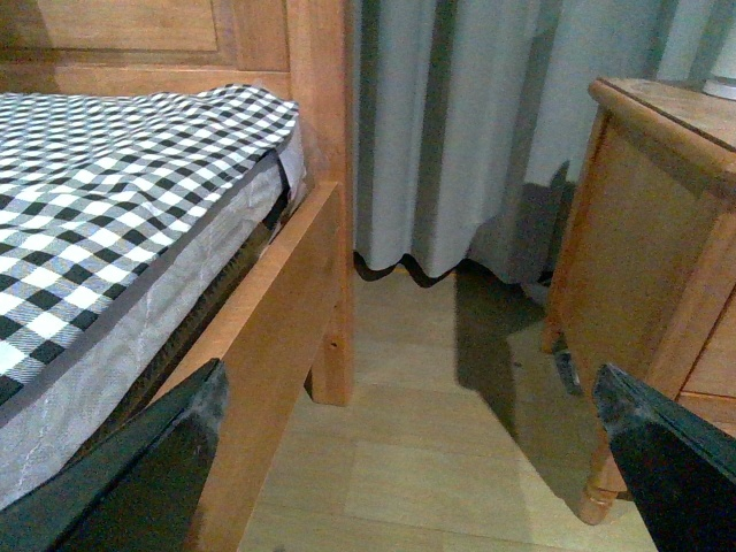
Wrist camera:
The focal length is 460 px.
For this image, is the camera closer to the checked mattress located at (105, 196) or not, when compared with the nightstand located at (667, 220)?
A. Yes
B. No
A
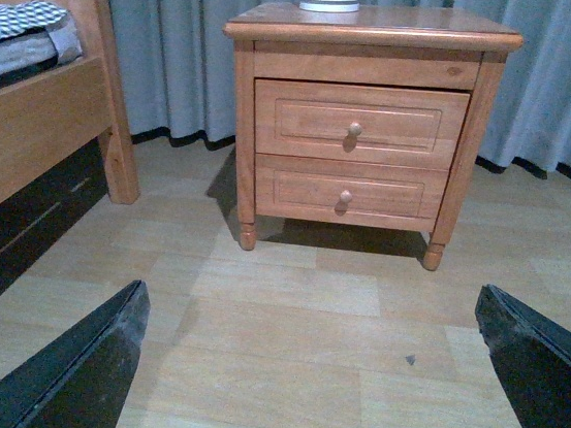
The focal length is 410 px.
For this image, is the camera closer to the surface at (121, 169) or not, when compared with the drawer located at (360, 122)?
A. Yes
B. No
B
